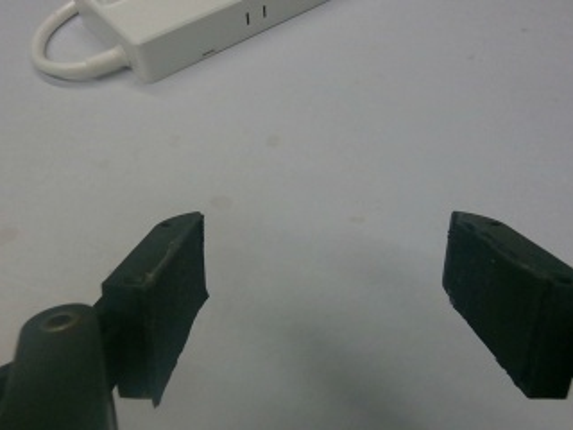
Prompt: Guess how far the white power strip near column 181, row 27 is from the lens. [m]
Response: 0.21 m.

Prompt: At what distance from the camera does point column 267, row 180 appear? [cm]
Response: 18 cm.

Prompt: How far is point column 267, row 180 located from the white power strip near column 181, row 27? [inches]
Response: 4 in.

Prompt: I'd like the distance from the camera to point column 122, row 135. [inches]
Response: 8 in.

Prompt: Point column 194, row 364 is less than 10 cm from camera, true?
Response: No.

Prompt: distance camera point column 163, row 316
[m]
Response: 0.07 m.

